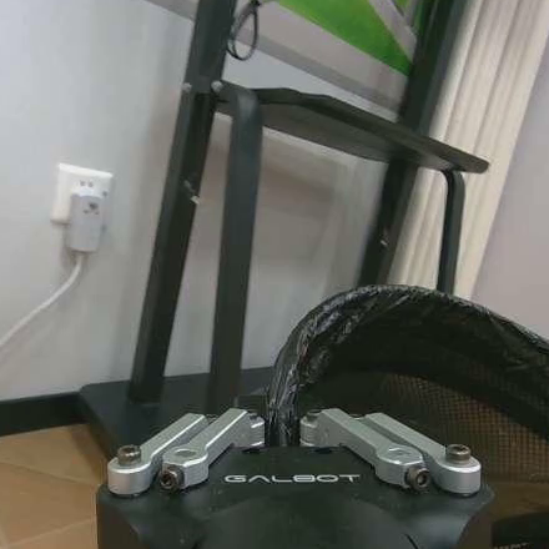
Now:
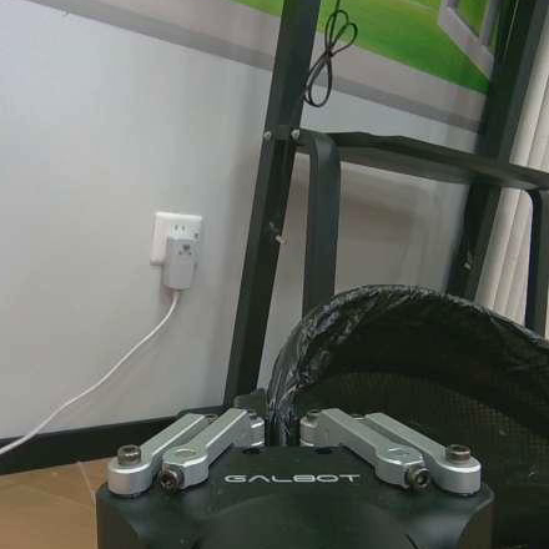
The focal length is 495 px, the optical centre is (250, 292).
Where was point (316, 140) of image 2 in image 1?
[239, 95]
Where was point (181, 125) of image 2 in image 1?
[90, 68]
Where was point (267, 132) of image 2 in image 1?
[187, 84]
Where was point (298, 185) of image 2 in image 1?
[216, 147]
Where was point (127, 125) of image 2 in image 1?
[26, 60]
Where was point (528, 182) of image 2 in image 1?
[445, 160]
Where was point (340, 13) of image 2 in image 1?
out of view
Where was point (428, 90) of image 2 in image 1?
[353, 63]
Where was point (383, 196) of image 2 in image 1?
[304, 168]
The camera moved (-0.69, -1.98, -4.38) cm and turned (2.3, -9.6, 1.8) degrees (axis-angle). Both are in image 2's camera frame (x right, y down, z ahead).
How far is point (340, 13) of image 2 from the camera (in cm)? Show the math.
Same point in image 1: out of view, so can't triangulate
Depth ≈ 86.8 cm
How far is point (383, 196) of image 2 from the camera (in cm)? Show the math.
Same point in image 1: (304, 168)
Lens distortion: small
Corrected for the turn = (304, 168) rotated by (-2.3, 9.6, -1.8) degrees = (386, 182)
Shift in y = 182 − 196 = -14 px
Pixels from centre = 182 − 292 = -110 px
Depth = (focal length × move down − pixels from centre × move ahead) ÷ shift = (495 × (-1.98) − (-110) × (-4.38)) ÷ (-14) = (-980.1 − 481.8) ÷ (-14) = -1461.9 ÷ (-14) = 104.4 cm
